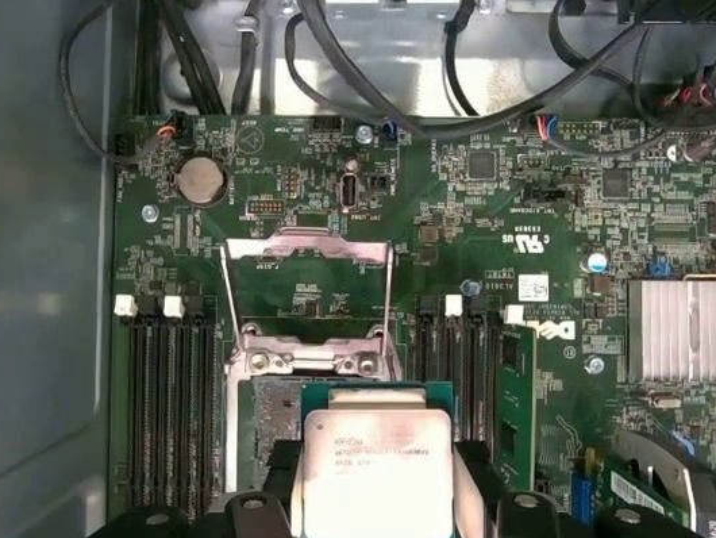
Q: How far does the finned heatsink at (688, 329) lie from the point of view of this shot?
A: 0.222 m
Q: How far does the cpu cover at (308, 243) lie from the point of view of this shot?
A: 0.231 m
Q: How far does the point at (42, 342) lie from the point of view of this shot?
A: 0.189 m
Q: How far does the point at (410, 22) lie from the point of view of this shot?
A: 0.248 m
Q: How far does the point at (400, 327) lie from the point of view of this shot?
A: 0.234 m
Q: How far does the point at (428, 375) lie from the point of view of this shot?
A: 0.231 m
